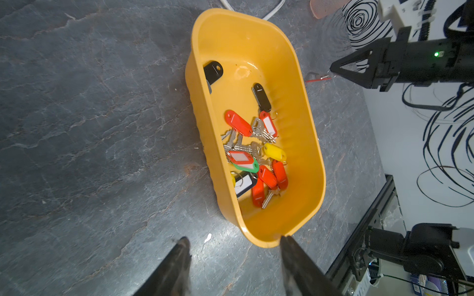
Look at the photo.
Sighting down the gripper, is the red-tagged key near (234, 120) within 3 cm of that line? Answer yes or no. yes
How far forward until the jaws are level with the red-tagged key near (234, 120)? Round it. 17 cm
